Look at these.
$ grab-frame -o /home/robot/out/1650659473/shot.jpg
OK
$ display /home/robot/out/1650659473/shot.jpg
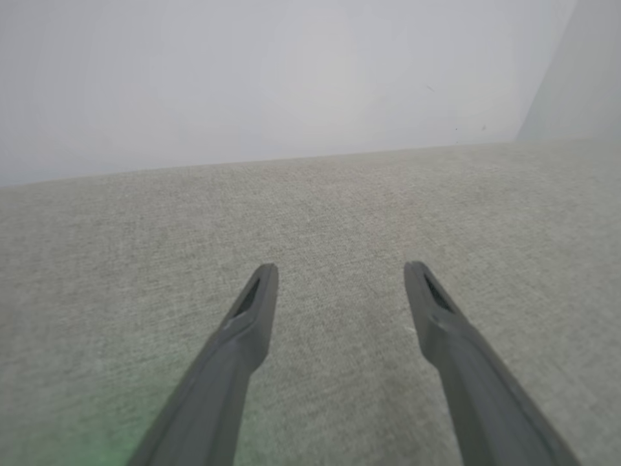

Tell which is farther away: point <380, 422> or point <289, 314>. Point <289, 314> is the more distant one.
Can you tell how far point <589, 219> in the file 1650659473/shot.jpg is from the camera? It's about 171 millimeters away.
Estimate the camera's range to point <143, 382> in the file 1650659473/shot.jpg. I'd say 102 millimeters.
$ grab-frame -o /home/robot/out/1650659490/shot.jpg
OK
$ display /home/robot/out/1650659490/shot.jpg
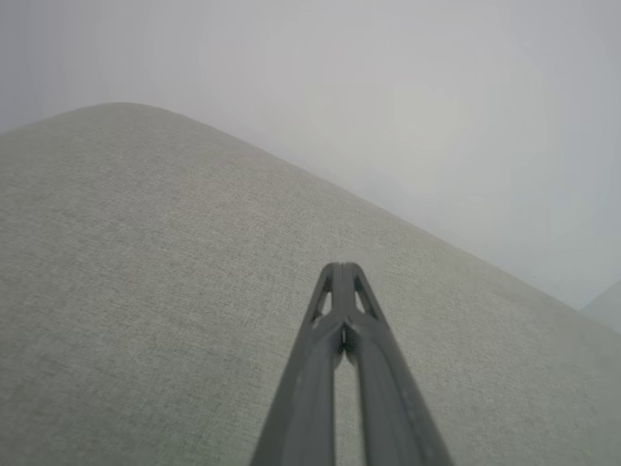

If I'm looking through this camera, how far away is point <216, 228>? Its depth is about 275 millimeters.
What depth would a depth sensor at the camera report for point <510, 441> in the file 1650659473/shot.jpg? The depth is 51 millimeters.
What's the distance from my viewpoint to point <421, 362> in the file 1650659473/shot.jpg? I'd estimate 105 millimeters.
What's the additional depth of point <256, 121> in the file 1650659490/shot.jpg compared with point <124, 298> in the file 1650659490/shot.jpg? By about 364 millimeters.
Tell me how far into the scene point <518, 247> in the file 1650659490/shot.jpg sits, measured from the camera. Roughly 642 millimeters.
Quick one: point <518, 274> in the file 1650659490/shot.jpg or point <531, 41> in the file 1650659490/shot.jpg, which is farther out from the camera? Point <518, 274> in the file 1650659490/shot.jpg, I'd say.
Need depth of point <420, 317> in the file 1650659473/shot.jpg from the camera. Maybe 81 millimeters.
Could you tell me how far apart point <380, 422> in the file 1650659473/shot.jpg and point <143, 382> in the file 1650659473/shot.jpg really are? Just about 73 millimeters.
